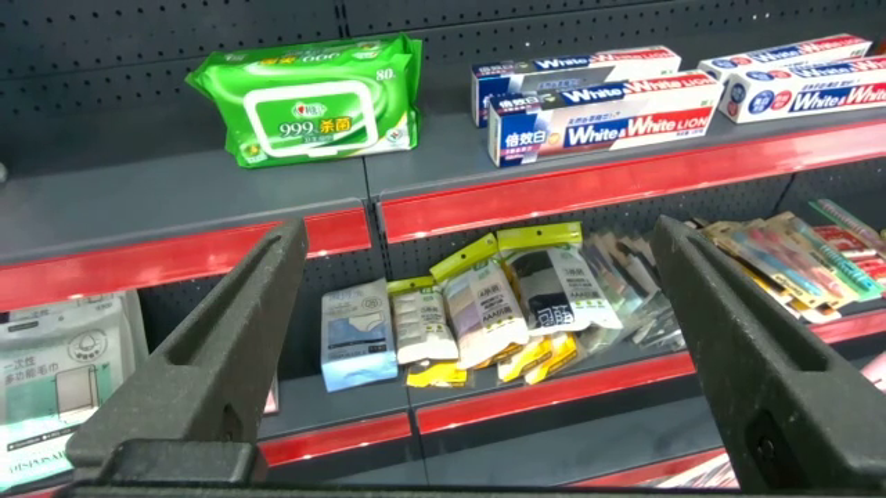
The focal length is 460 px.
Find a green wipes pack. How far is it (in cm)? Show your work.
Position in the image: (314, 101)
Endpoints: (221, 111), (415, 91)
Size in pixels = sqrt((415 - 221)^2 + (111 - 91)^2) = 195 px
Physical size ≈ 18.2 cm
Depth = focal length * physical size / size in pixels = 460 * 18.2 / 195 = 42.9 cm
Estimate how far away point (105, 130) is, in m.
0.56
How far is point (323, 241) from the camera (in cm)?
42.5
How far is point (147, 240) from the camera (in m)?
0.41
